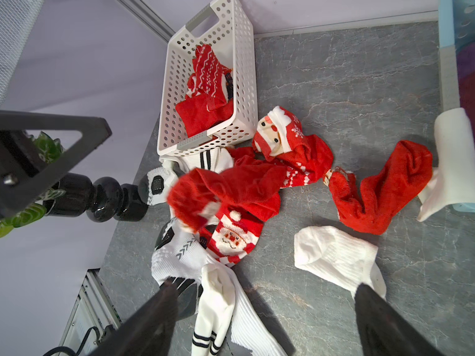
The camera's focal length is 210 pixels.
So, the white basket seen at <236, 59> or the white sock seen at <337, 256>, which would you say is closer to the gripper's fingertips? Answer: the white sock
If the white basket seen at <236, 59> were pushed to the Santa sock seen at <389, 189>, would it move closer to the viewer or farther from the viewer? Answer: closer
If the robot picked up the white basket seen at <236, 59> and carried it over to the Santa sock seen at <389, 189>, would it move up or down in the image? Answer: down
